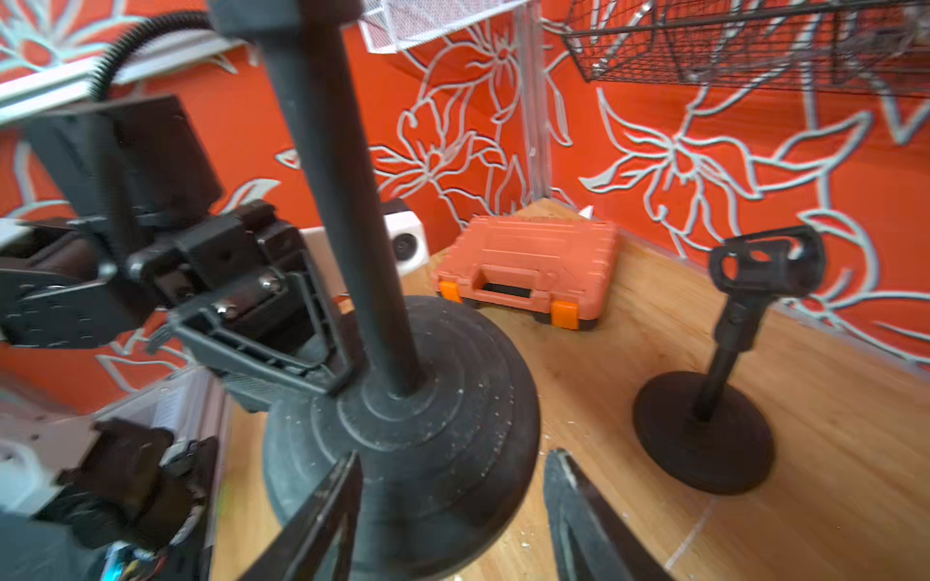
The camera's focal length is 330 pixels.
Measured at the fingertips, my distance to the orange tool case located at (529,267) is 42.4 cm.
